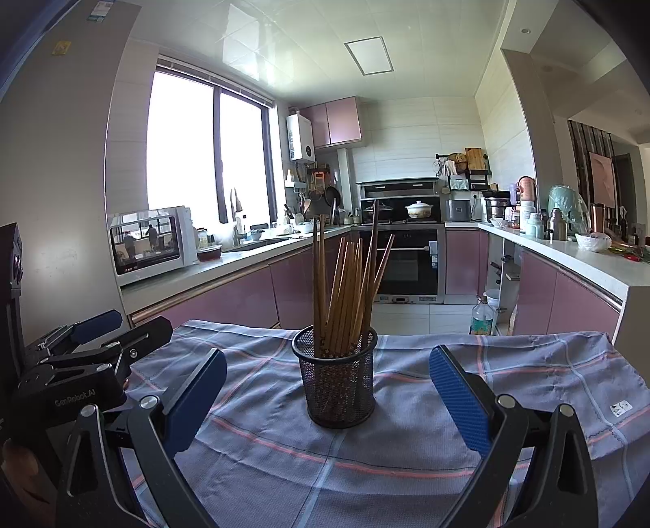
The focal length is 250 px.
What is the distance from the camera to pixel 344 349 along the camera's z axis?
27.8cm

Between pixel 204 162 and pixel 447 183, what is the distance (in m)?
2.382

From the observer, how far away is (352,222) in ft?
8.868

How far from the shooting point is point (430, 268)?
223.2 centimetres

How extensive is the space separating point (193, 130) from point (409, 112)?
2298 mm

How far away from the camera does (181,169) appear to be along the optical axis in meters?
1.343

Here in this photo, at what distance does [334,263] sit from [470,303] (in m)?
1.399

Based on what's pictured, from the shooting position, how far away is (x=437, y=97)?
2.095m

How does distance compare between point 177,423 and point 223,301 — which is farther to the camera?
point 223,301

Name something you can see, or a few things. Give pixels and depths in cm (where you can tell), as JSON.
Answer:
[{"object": "blue-grey checked cloth", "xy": [508, 366], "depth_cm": 27.3}, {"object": "black mesh cup", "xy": [339, 382]}, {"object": "plastic bottle", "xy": [482, 317], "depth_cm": 149.3}]

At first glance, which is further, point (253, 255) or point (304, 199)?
point (304, 199)

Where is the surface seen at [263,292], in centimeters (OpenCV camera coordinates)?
(-29.3, 5.2, 115.0)

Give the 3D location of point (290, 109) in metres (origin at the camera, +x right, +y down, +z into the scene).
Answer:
(-0.404, -1.937, 2.307)

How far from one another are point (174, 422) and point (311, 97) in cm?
298.8

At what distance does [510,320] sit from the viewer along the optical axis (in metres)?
1.397

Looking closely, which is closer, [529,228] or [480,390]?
[480,390]

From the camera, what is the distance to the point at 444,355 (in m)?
0.099

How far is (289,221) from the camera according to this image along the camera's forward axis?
2.367 m
